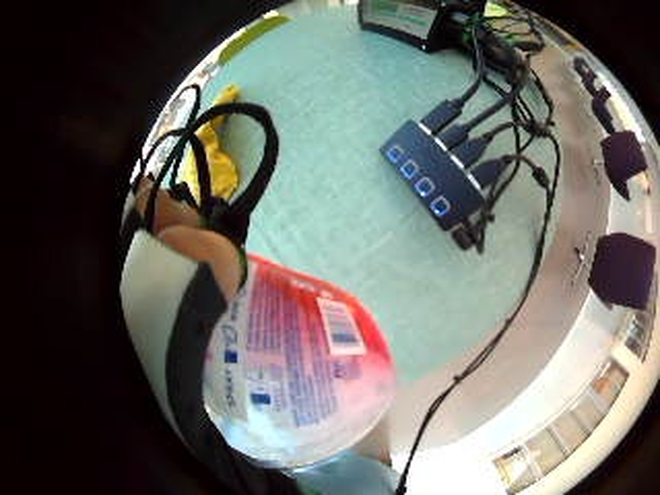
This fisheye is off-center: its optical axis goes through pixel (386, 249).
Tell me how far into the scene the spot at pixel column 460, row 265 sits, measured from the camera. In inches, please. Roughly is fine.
7
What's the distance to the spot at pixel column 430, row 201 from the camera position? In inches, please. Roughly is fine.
5
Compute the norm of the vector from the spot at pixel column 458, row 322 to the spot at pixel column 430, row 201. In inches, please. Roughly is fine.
6
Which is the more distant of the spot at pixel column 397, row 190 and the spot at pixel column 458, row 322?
spot at pixel column 458, row 322
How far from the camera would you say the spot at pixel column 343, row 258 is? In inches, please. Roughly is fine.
6
